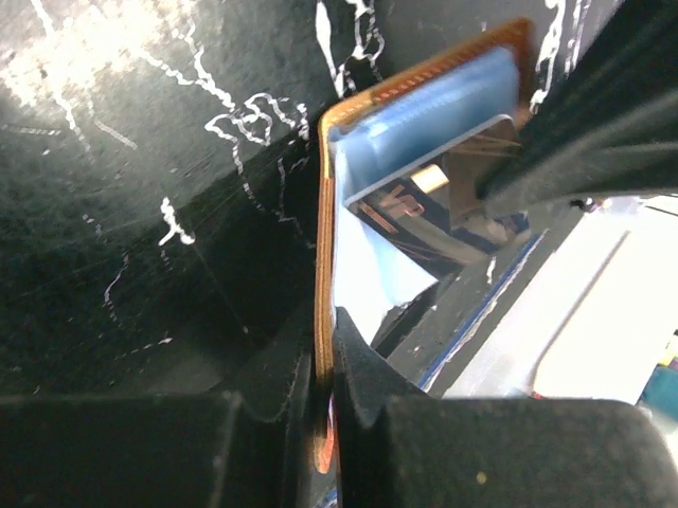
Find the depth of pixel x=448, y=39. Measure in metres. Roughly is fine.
0.18
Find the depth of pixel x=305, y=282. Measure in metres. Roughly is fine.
0.17
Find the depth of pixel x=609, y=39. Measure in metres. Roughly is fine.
0.12
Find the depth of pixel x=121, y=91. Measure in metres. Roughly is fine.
0.10
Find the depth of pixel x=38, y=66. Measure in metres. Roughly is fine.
0.08
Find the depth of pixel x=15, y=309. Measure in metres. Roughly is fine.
0.10
